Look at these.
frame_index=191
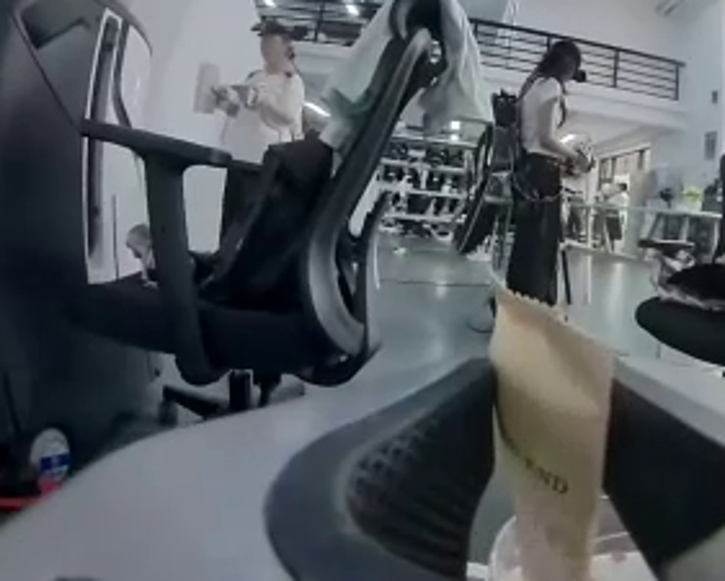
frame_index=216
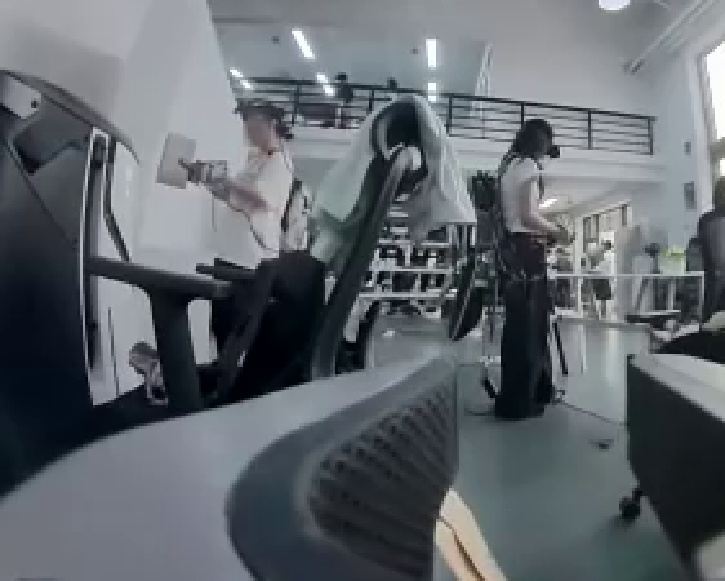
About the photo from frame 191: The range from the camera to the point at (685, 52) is 368 centimeters.
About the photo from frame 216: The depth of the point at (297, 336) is 86 centimeters.
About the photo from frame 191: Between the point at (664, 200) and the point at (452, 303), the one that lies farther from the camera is the point at (664, 200).
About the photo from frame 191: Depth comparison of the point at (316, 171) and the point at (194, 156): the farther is the point at (316, 171).
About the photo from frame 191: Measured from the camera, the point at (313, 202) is 79 centimeters away.
